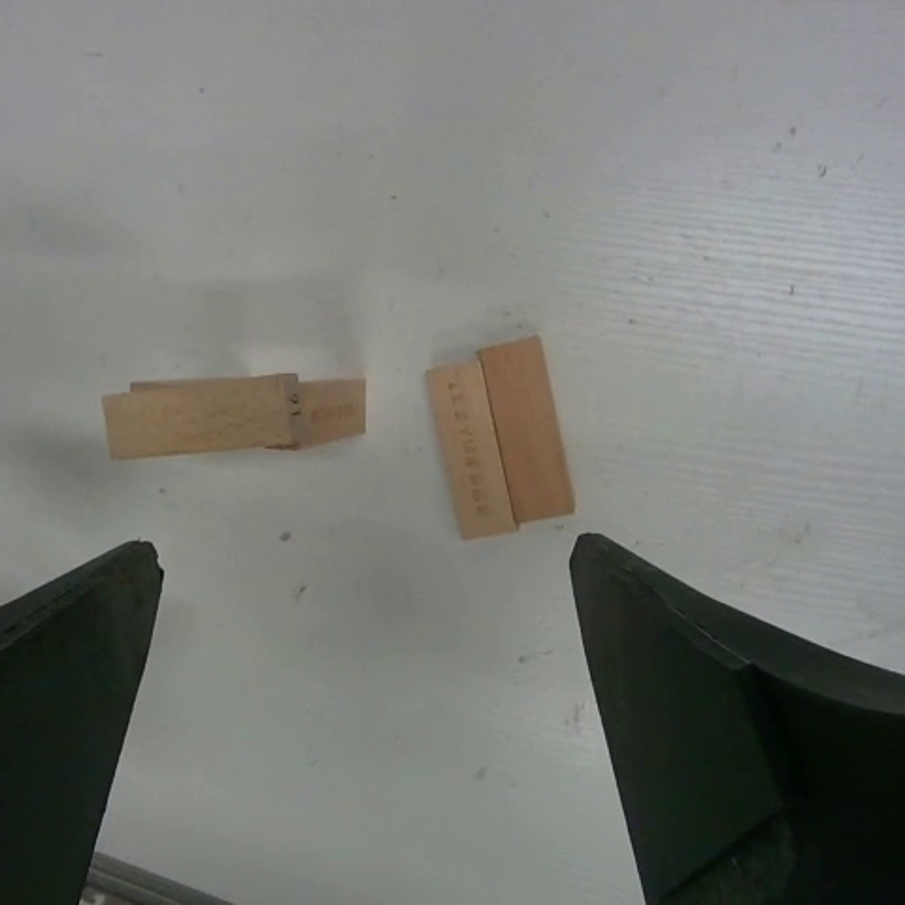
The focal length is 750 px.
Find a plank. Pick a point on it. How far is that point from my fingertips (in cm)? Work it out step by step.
Where the fingertips would meet: at (364, 554), depth: about 14.9 cm
Plank: at (455, 385), depth: about 31.3 cm
Ahead = object depth - fingertip depth = 31.3 - 14.9 = 16.4 cm
Right of the fingertips: about 3.3 cm
Down from the fingertips: about -4.9 cm
Straight-line distance = sqrt(ahead^2 + right^2 + down^2) = sqrt(16.4^2 + 3.3^2 + (-4.9)^2) = 17.4 cm
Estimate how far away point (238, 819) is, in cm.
38.6
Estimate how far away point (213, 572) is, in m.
0.373
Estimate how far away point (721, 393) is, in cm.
29.6
